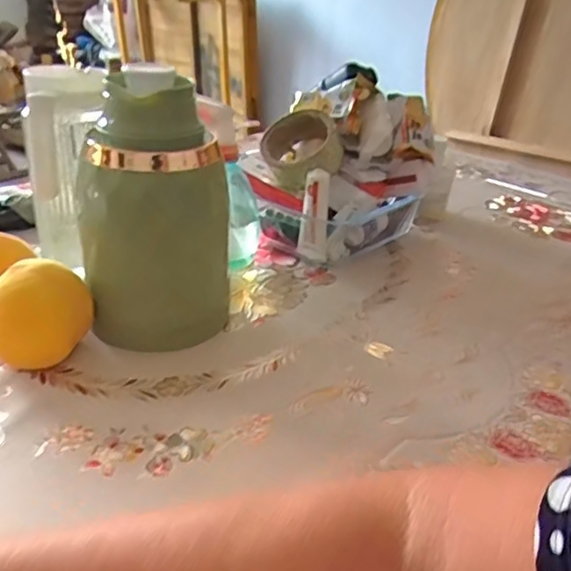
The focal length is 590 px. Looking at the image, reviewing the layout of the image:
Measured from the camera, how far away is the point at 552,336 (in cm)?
57.5

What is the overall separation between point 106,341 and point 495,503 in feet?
1.259

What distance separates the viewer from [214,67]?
8.645ft

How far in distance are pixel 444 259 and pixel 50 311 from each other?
45.7 centimetres

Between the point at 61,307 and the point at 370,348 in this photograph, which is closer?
the point at 61,307

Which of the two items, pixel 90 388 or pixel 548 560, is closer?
pixel 548 560

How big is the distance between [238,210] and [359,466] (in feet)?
1.124

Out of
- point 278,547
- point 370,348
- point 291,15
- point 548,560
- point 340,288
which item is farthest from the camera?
point 291,15

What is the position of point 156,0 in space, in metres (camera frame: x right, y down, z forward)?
(-0.565, -1.252, 2.603)

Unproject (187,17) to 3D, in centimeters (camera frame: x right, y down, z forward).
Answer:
(-41.9, -114.9, 253.4)

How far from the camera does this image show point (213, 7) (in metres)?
2.416

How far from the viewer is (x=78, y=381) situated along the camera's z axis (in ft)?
1.542

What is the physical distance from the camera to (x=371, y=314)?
1.943 feet

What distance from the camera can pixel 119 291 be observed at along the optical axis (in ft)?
1.668

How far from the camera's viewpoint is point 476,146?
1.871 m

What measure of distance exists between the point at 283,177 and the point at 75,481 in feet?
1.292

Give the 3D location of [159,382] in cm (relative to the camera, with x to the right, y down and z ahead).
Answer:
(-10.2, 7.9, 47.7)

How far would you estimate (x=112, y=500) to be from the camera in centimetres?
36.6

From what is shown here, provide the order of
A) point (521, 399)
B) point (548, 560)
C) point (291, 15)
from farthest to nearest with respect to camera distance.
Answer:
point (291, 15) > point (521, 399) > point (548, 560)

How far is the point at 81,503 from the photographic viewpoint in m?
0.363

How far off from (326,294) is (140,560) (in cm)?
41.2

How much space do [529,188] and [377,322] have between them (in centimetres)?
56.3

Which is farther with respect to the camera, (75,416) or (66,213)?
(66,213)
